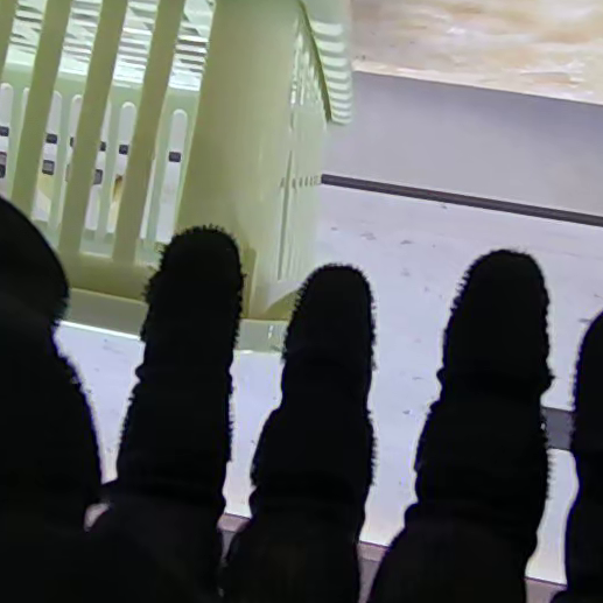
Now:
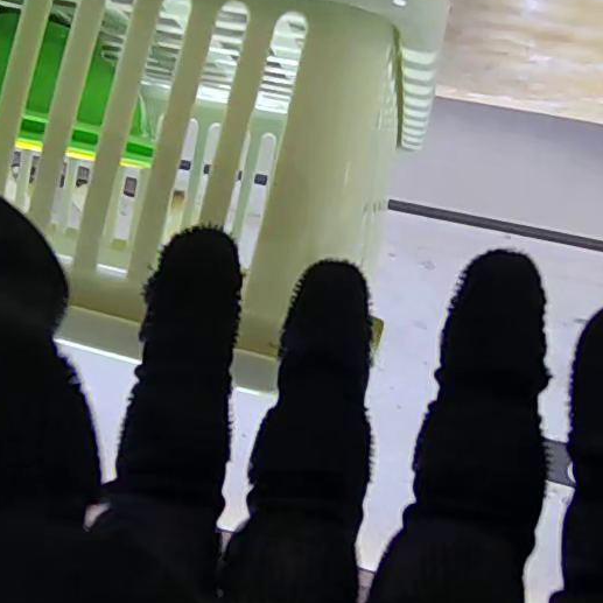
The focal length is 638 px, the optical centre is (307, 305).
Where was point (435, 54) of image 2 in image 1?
[342, 26]
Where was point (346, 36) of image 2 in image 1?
[254, 12]
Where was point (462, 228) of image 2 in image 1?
[400, 199]
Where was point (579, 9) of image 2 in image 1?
out of view
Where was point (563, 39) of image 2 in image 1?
[476, 10]
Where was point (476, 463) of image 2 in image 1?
on the gripper
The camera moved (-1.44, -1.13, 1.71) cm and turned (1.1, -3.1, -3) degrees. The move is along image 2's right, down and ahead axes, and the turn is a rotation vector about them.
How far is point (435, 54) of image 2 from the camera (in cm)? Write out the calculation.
Same point in image 1: (342, 26)
Lens distortion: small
Corrected for the turn = (342, 26) rotated by (-1.1, 3.1, 3) degrees = (391, 42)
Parallax in x = 391 - 435 = -44 px
Pixels from centre = 391 - 307 = 84 px
Depth = (focal length * move right - pixels from centre * move ahead) / parallax = (638 * (-1.44) - 84 * 1.71) / (-44) = (-918.72 - 143.64) / (-44) = -1062.36 / (-44) = 24.1 cm
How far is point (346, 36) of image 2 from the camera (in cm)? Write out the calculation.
Same point in image 1: (254, 12)
Lens distortion: small
Corrected for the turn = (254, 12) rotated by (-1.1, 3.1, 3) degrees = (304, 26)
Parallax in x = 304 - 346 = -42 px
Pixels from centre = 304 - 307 = -3 px
Depth = (focal length * move right - pixels from centre * move ahead) / parallax = (638 * (-1.44) - (-3) * 1.71) / (-42) = (-918.72 - (-5.13)) / (-42) = -913.59 / (-42) = 21.8 cm
